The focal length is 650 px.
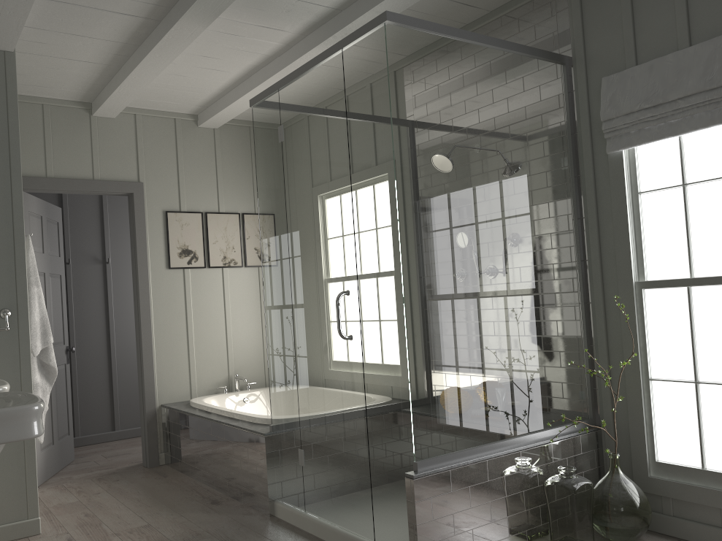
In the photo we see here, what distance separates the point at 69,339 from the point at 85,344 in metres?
0.15

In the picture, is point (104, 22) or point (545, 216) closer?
point (545, 216)

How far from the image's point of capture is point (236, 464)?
152 inches

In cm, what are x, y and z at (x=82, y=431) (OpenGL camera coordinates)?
(-256, -147, -573)

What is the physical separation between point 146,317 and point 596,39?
3544mm

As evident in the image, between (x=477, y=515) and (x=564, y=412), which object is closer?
(x=477, y=515)

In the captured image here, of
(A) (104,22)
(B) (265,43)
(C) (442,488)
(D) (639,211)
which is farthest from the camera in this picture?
(B) (265,43)

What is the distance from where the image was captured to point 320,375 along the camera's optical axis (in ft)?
10.4

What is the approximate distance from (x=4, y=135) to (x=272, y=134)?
1.49m

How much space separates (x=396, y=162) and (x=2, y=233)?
88.2 inches

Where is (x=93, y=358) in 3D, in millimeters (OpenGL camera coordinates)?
(-2498, -817, -5846)

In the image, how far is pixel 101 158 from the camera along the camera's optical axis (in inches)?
188

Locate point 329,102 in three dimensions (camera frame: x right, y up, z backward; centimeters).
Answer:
(-15, 79, -306)

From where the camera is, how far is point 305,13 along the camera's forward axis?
3608mm

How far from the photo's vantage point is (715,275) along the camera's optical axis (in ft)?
9.60

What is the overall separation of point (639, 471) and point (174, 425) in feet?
10.2

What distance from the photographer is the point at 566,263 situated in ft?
10.9

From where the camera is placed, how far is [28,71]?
4.05 metres

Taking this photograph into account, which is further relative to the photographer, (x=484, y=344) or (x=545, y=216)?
(x=545, y=216)

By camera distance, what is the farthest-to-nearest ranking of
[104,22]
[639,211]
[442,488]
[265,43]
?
[265,43] > [104,22] > [639,211] > [442,488]

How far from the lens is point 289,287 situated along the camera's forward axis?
340 centimetres

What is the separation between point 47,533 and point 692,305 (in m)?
3.47

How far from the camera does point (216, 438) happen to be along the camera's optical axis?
4.08m
